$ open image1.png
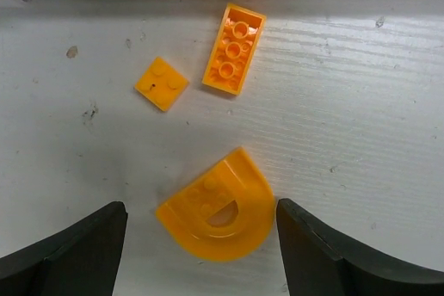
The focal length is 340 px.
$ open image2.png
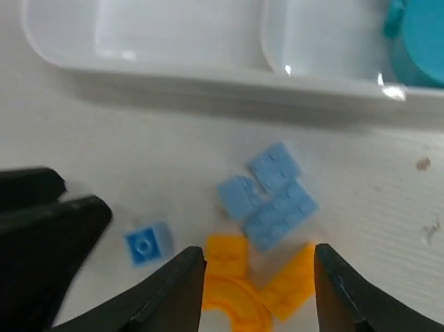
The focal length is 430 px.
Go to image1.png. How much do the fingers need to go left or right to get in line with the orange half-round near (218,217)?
Right by 0.8 centimeters.
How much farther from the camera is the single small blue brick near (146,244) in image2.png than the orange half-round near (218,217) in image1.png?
2.9 centimeters.
